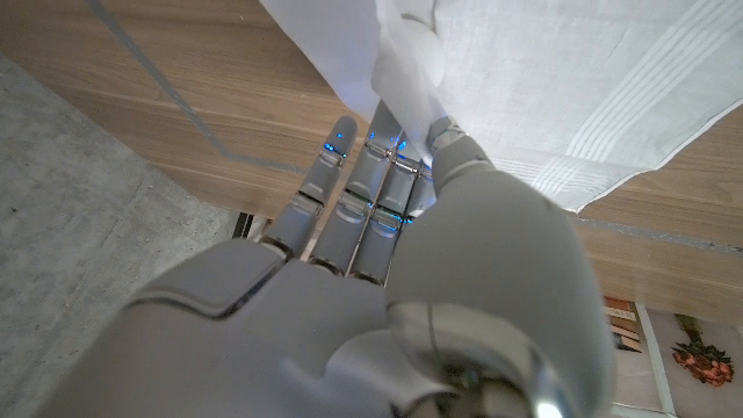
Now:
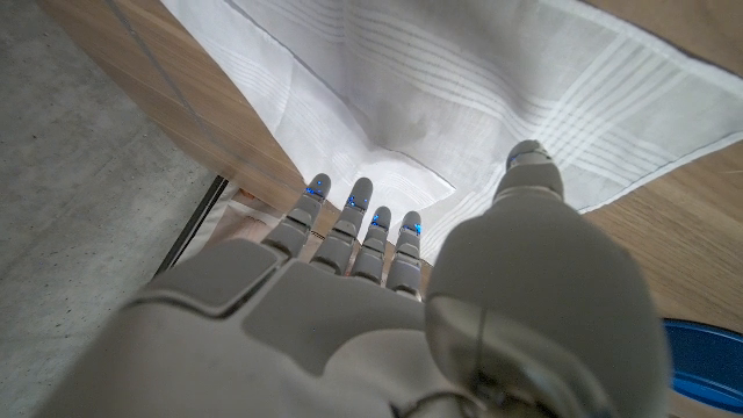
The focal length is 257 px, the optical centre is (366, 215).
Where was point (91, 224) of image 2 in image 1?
[110, 308]
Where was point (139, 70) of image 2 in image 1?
[112, 71]
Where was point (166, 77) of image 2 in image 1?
[143, 56]
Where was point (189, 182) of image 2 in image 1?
[213, 233]
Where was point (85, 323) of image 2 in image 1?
out of view
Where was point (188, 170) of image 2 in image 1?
[208, 219]
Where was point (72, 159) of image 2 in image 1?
[69, 231]
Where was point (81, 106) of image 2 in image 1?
[67, 162]
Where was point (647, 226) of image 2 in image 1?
out of view
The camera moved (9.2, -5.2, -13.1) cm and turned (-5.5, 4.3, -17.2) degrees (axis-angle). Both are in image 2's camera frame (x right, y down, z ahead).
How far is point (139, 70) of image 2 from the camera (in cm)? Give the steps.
In image 1: (112, 71)
Lens distortion: small, but non-square pixels can throw off triangulation
Depth ≈ 37.0 cm
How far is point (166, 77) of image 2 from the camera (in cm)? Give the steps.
In image 1: (143, 56)
Lens distortion: small, but non-square pixels can throw off triangulation
Depth ≈ 34.7 cm
